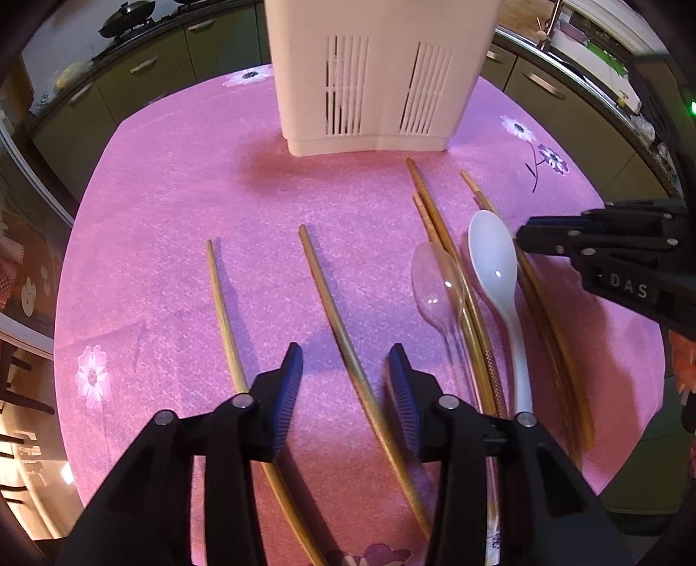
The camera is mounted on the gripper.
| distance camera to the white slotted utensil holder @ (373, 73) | 12.3 centimetres |
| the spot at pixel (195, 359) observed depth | 12.3 centimetres |
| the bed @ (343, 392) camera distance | bed not found |
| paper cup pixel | no paper cup visible |
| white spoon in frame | YES |
